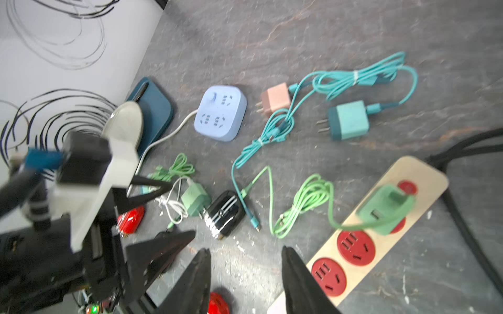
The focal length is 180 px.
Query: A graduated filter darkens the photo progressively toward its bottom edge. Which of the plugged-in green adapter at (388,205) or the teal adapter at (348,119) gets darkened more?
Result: The plugged-in green adapter.
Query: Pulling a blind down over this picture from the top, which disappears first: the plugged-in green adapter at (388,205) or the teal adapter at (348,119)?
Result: The teal adapter.
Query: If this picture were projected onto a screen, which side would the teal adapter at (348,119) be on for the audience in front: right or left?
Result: Right.
